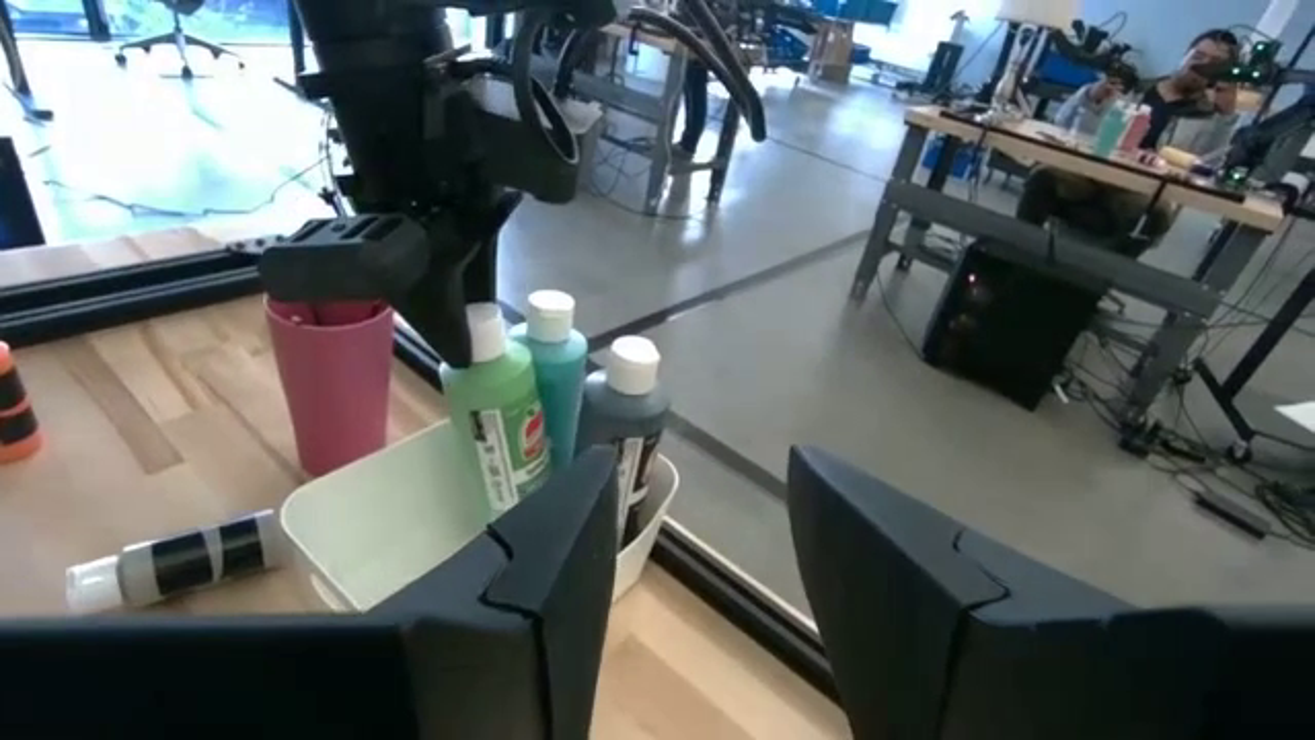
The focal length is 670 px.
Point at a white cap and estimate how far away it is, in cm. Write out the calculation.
Pixel: (631, 360)
Edge pixels: (632, 338), (632, 393)
Size in pixels = 393 - 338 = 55 px
True size ≈ 3.1 cm
Distance = focal length · true size / size in pixels = 670 · 3.1 / 55 = 37.8 cm
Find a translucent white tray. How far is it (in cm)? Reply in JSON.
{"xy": [381, 516], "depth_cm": 40.2}
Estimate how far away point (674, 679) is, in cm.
38.7
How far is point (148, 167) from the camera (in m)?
2.81
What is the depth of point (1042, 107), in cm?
260.8
